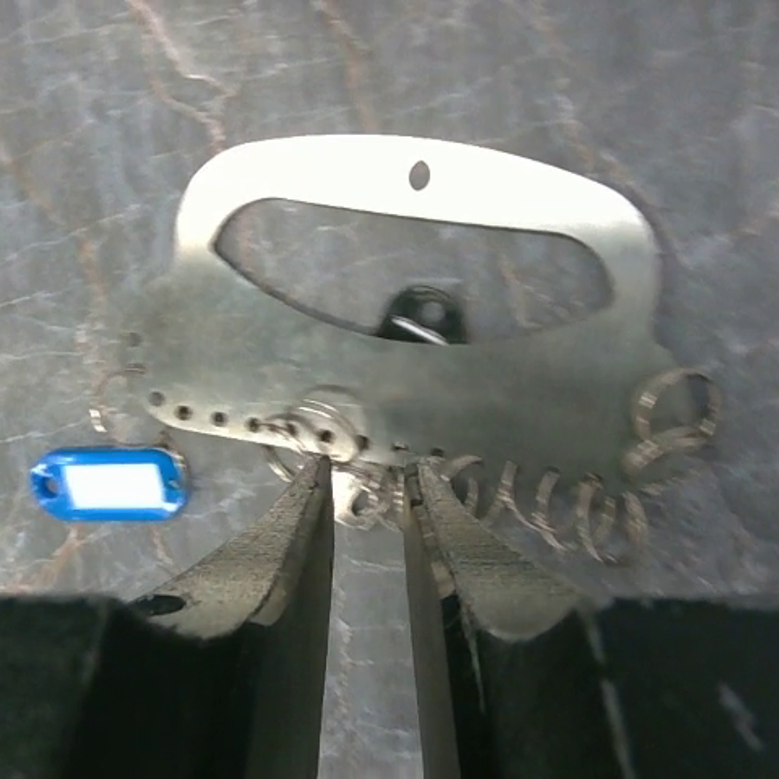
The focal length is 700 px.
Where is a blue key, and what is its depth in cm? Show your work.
Pixel: (98, 486)
Opposite edges: (108, 448), (108, 520)
Size in the image = 520 − 448 = 72 px
Real size ≈ 2.2 cm
Distance from the camera = focal length × real size / size in the image = 700 × 2.2 / 72 = 21.4 cm
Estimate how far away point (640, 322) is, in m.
0.18
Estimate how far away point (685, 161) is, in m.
0.17
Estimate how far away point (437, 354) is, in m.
0.19
